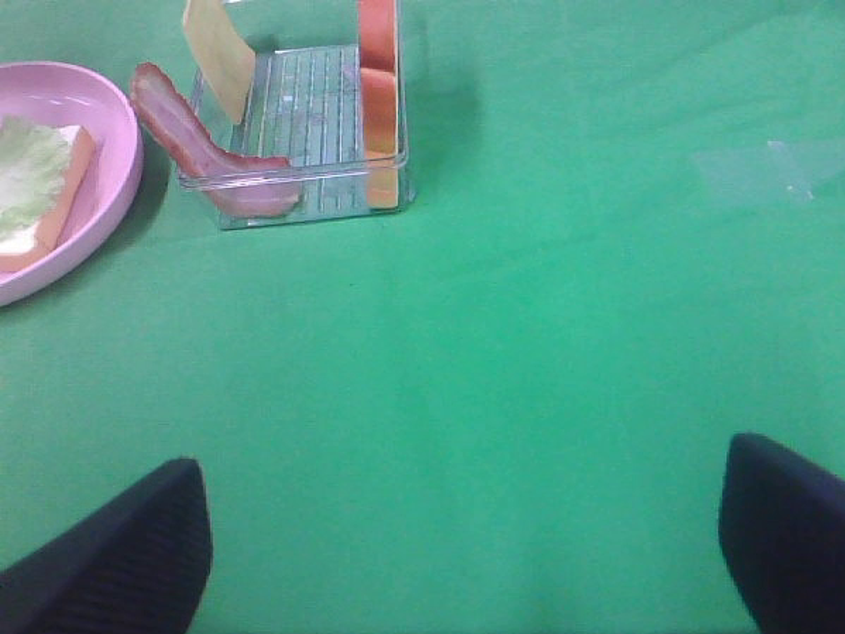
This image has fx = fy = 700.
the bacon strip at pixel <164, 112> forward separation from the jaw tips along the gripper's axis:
0.30 meters
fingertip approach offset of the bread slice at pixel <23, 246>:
0.30 meters
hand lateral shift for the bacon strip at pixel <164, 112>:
left: 0.15 meters
